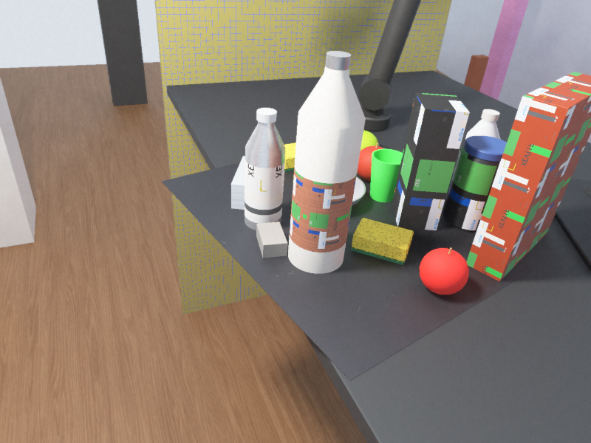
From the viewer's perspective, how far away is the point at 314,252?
68.6cm

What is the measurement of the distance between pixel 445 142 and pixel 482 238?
15.9cm

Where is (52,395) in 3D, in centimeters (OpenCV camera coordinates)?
(-80.7, 57.6, 155.3)

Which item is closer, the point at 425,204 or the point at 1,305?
the point at 425,204

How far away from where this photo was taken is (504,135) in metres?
1.239

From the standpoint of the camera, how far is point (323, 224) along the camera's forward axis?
65.7 centimetres

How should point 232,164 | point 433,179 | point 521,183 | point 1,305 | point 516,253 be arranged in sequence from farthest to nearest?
point 1,305
point 232,164
point 433,179
point 516,253
point 521,183

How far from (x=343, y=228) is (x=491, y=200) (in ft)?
0.721

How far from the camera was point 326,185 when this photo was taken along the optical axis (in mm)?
624

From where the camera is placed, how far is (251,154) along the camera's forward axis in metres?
0.721

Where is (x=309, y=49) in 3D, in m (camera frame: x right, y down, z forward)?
(0.046, -0.554, 1.511)

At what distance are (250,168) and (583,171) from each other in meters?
0.813

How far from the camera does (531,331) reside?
63.7cm

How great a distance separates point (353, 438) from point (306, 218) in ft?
3.615

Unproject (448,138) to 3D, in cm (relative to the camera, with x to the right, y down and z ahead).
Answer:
(23.9, -13.0, 73.3)

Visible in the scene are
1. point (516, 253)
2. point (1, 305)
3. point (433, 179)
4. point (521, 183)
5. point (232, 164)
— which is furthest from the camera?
point (1, 305)

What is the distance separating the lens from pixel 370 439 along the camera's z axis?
1.657ft

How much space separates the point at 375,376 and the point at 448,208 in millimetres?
396

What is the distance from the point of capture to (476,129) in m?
0.894

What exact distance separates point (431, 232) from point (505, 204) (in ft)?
0.564

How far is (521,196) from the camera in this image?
2.126ft

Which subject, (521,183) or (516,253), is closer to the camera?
(521,183)
